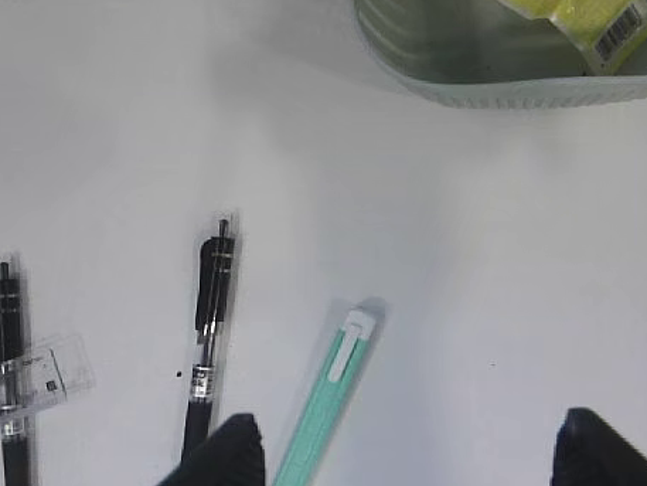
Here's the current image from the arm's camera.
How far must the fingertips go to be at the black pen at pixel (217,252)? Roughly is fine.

248 millimeters

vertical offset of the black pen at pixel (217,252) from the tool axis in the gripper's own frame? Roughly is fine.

down 55 millimeters

